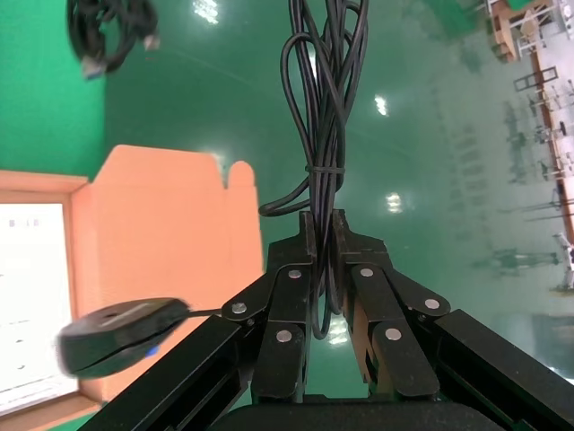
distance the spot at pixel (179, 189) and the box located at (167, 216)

3.9 centimeters.

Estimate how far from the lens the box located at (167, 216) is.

46.3 centimeters.

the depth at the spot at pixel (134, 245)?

43.2 centimeters.

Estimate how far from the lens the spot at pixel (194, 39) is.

65.4 centimeters.

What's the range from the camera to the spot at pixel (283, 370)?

7.9 centimeters.

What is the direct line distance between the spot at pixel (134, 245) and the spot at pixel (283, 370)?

39.0 centimeters.

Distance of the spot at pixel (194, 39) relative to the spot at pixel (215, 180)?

28.7 centimeters.

